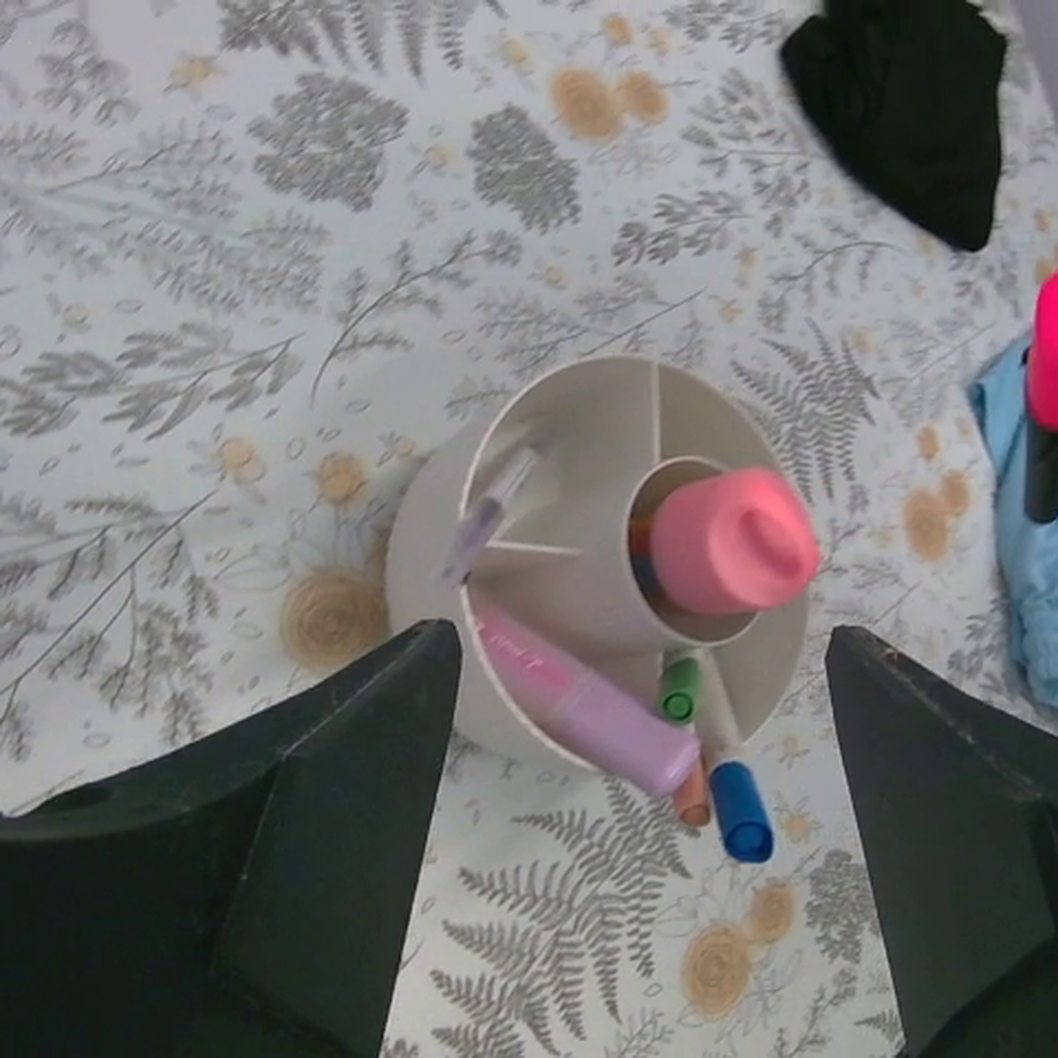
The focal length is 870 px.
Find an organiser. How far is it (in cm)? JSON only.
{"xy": [624, 428], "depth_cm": 31.3}
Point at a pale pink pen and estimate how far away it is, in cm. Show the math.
Pixel: (569, 699)
Edge pixels: (547, 736), (591, 669)
Span in pixels = √((591 − 547)² + (736 − 669)²) = 80 px
Real span ≈ 2.5 cm
Depth = focal length × real span / span in pixels = 870 × 2.5 / 80 = 27.2 cm
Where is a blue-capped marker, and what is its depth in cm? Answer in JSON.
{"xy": [746, 832], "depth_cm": 24.7}
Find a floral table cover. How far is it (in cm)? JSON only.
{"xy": [276, 236], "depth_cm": 33.6}
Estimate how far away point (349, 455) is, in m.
0.339
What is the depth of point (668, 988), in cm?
38.3
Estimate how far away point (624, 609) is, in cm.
26.8
